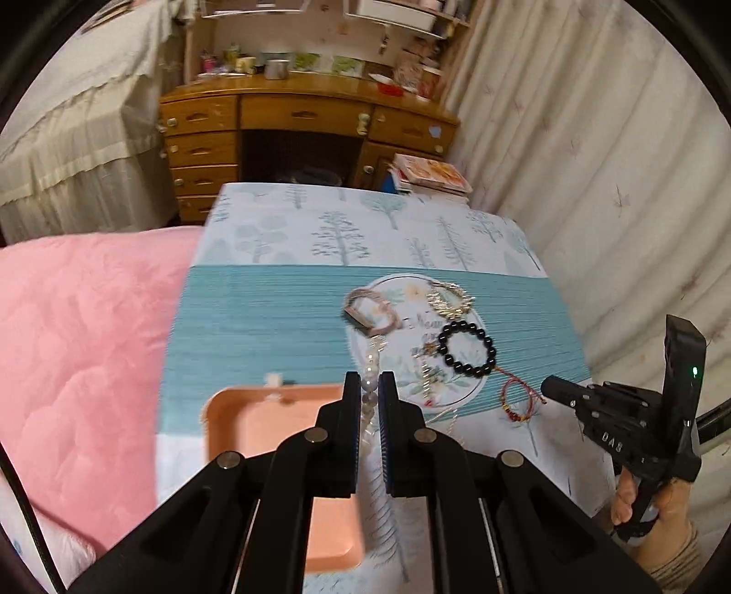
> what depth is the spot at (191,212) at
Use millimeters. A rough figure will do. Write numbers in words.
one thousand ninety-two millimetres
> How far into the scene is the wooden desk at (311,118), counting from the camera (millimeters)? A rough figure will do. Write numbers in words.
eight hundred forty-four millimetres
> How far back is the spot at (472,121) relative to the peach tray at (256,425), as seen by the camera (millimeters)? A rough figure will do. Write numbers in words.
six hundred nine millimetres
